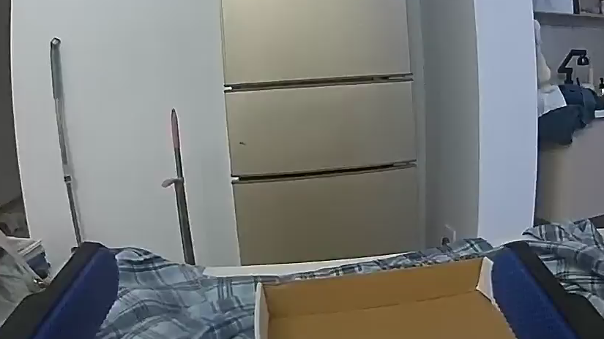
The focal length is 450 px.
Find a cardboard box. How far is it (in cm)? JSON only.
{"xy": [402, 338], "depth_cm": 36.3}
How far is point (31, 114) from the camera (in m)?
1.58
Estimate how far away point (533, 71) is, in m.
1.38
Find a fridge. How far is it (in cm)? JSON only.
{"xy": [321, 124], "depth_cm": 122.3}
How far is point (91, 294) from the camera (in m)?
0.09
